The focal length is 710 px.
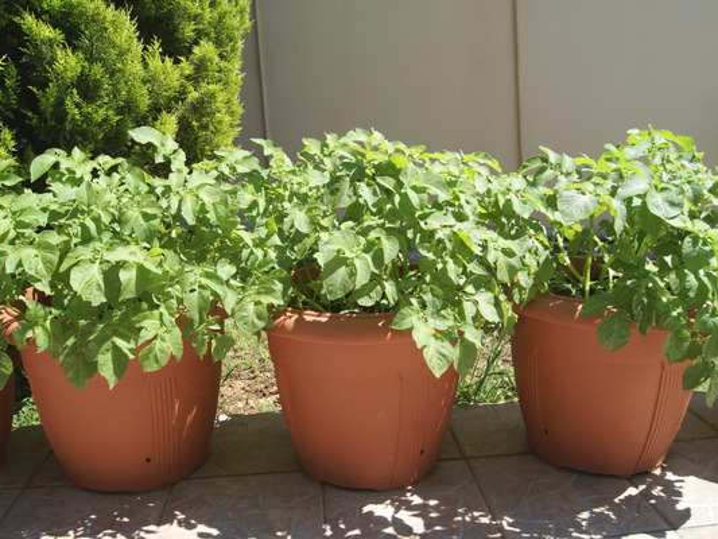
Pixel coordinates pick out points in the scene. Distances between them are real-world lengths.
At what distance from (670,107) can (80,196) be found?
4.08 meters

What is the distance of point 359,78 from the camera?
454 cm

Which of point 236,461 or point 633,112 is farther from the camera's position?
point 633,112

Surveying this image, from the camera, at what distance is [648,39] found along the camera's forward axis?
15.1 feet

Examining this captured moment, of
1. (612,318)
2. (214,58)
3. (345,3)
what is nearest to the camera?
(612,318)

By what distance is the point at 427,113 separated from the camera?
460cm

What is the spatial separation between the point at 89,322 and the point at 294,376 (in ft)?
1.98

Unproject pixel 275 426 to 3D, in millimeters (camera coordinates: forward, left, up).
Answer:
(2698, 317, -597)

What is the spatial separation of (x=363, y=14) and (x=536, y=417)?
10.0 feet

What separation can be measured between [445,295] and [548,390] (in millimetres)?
596

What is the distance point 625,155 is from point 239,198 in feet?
3.71

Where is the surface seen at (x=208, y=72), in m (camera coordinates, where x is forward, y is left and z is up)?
(3.13, 0.66, 0.87)

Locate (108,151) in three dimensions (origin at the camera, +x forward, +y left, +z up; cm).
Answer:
(288, 101, 48)

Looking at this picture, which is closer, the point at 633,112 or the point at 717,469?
the point at 717,469

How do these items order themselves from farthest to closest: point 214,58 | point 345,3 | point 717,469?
point 345,3, point 214,58, point 717,469

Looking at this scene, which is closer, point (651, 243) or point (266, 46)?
point (651, 243)

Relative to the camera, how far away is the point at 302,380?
2126 millimetres

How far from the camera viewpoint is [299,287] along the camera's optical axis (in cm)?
230

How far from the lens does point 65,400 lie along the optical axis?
84.0 inches

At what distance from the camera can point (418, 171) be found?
1.96 metres

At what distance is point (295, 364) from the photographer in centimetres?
210

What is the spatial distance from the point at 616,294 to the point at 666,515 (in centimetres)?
70

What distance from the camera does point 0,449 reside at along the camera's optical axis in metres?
2.41
